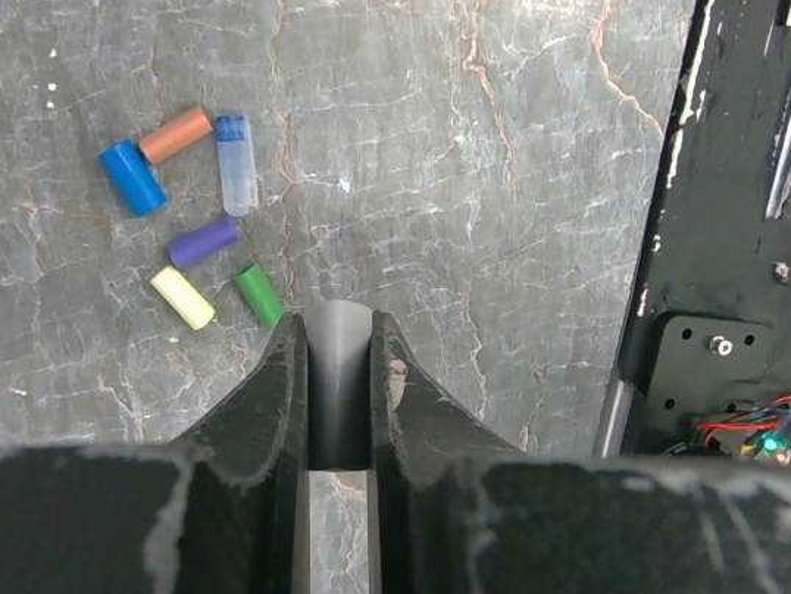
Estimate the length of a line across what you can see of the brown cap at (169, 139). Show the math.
Real span ~ 3.1 cm
Opposite edges: (143, 155), (206, 117)
Span in the image = sqrt((206 - 143)**2 + (155 - 117)**2) = 74 px
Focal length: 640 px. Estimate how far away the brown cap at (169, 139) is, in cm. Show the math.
Distance = focal length * real span / span in the image = 640 * 3.1 / 74 = 26.8 cm
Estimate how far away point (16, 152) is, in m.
0.266
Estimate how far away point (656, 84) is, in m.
0.315
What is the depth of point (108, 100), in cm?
26.9
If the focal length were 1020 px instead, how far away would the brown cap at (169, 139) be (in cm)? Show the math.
Distance = focal length * real span / span in the image = 1020 * 3.1 / 74 = 42.7 cm
